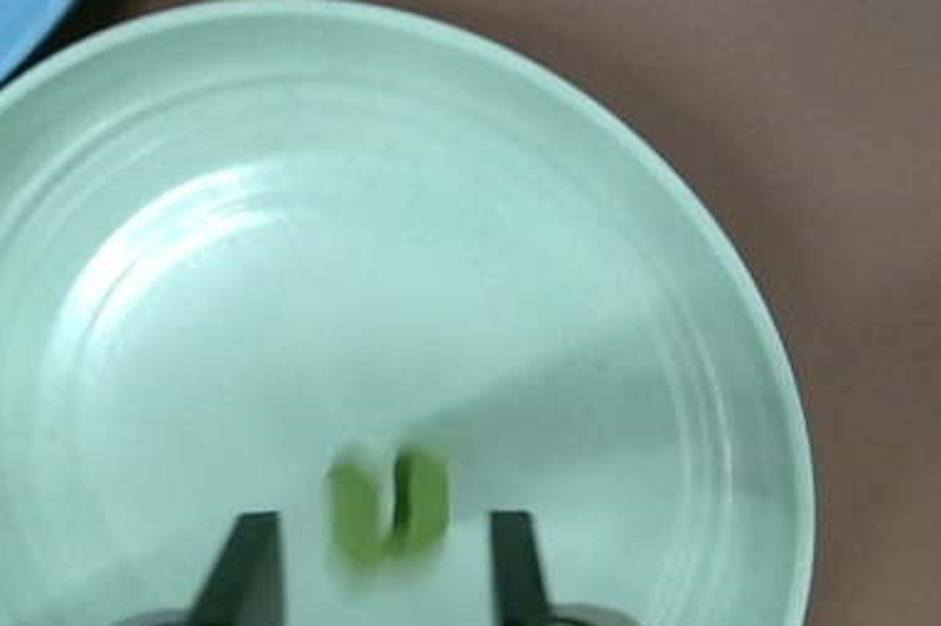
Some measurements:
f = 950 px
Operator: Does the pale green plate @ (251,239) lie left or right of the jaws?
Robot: left
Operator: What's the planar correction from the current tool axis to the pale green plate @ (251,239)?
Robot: 30 millimetres to the left; 49 millimetres up
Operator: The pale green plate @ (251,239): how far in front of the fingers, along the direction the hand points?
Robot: 48 millimetres
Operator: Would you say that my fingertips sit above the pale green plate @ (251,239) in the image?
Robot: no
